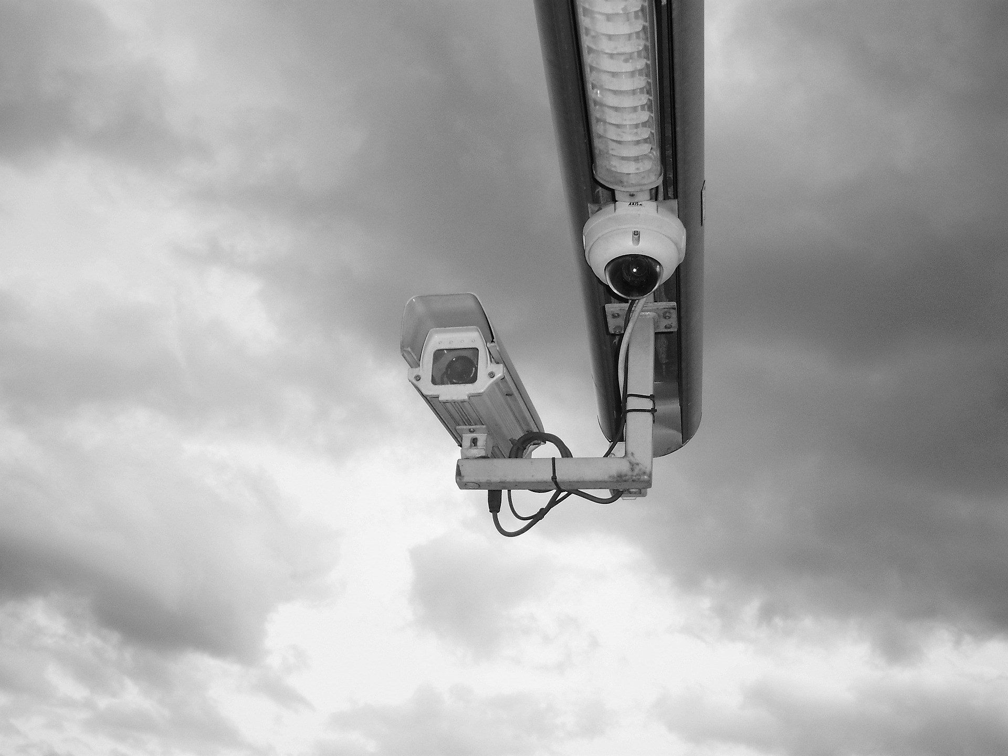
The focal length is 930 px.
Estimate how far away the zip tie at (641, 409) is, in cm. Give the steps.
Endpoints: (625, 404), (656, 404)
True size ≈ 10.5 cm
Size in the image = 656 - 625 = 31 px
Depth = focal length × true size / size in the image = 930 × 10.5 / 31 = 315.0 cm
